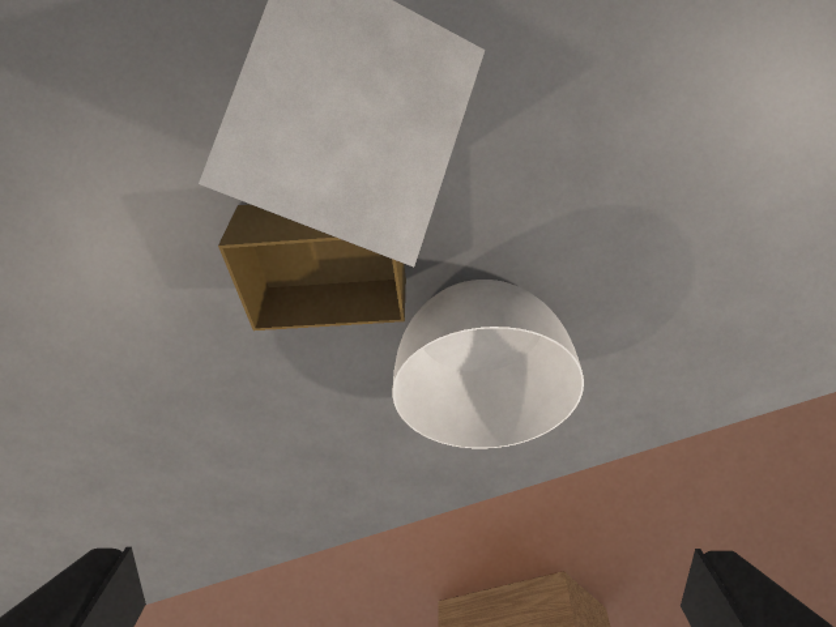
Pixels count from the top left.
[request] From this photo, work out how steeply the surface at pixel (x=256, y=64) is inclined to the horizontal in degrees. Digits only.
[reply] 46
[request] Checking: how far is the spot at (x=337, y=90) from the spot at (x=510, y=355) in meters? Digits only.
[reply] 0.258
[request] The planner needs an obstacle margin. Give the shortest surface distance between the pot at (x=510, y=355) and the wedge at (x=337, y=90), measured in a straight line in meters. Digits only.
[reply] 0.072
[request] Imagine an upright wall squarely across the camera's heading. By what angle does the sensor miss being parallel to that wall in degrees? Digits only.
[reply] 48
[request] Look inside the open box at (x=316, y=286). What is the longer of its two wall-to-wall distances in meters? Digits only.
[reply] 0.099
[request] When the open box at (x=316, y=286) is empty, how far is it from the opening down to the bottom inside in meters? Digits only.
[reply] 0.043
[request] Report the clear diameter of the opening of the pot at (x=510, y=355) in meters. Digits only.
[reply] 0.129
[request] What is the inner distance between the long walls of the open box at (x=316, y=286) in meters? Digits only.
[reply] 0.066
